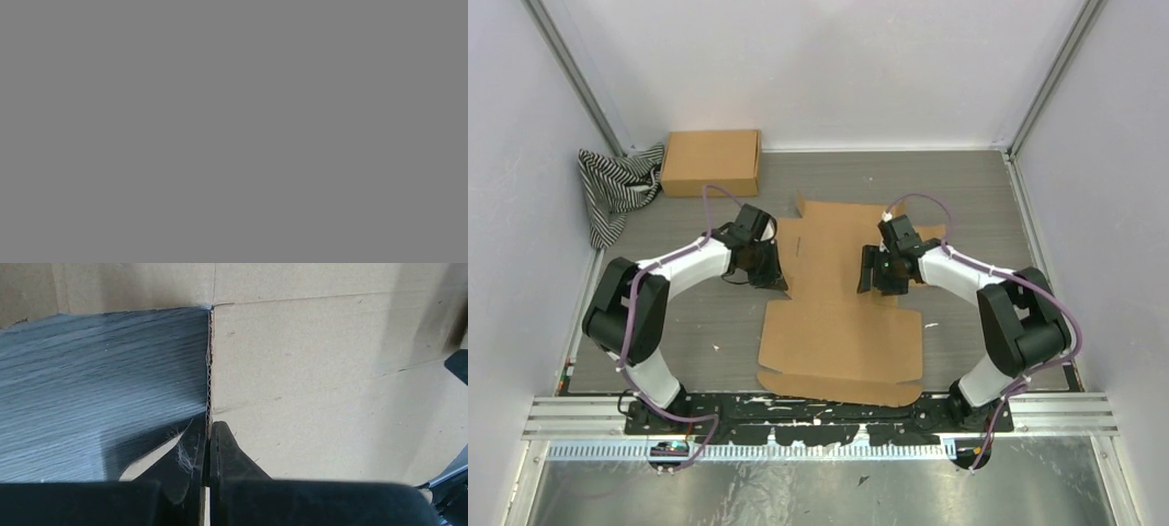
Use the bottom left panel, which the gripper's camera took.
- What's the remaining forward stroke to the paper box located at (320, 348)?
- About 2.3 in, forward only.
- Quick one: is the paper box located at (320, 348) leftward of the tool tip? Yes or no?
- No
